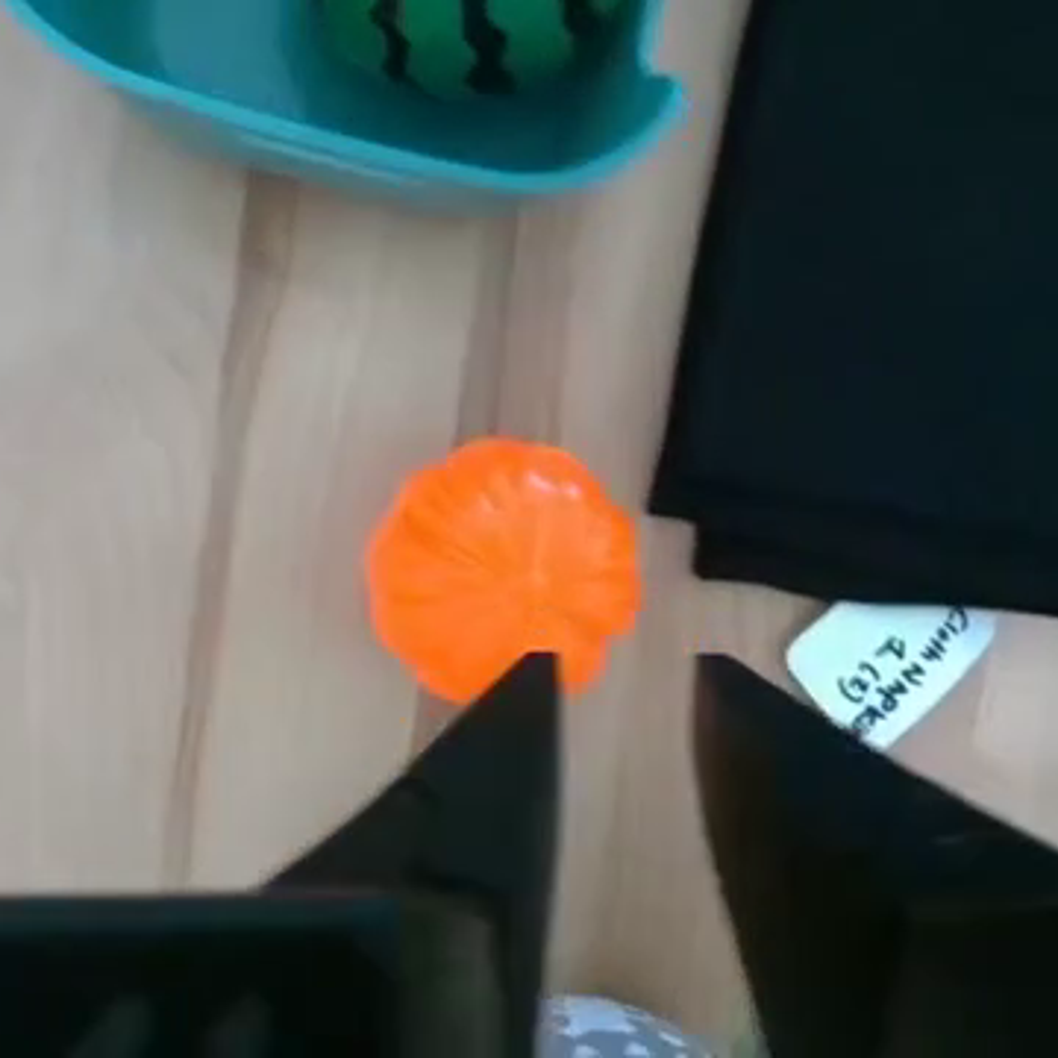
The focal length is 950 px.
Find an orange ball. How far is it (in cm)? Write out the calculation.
Location: (504, 545)
Endpoints: (367, 585), (635, 550)
Size in pixels = √((635 − 367)² + (585 − 550)²) = 270 px
Physical size ≈ 5.0 cm
Distance = focal length × physical size ÷ size in pixels = 950 × 5.0 ÷ 270 = 17.6 cm
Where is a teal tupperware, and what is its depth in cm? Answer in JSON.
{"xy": [230, 69], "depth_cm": 17.8}
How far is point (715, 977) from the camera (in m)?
0.218
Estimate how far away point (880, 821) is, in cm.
6.7
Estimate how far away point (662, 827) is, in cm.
21.2
